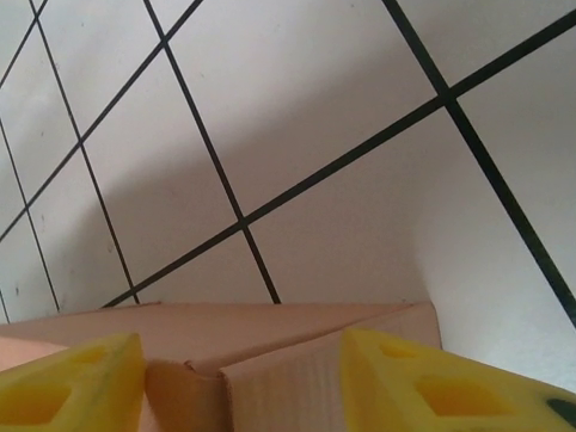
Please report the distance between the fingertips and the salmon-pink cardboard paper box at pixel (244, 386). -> ~0.8 centimetres
